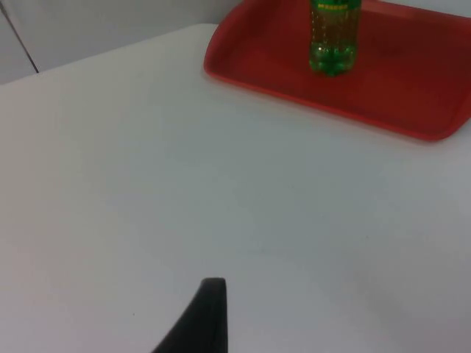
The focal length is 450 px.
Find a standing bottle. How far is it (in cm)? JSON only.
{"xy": [334, 37], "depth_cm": 57.7}
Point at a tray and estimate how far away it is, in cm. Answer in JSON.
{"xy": [412, 110], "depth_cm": 55.8}
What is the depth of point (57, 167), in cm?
56.6
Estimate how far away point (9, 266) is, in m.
0.48
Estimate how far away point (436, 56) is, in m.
0.62
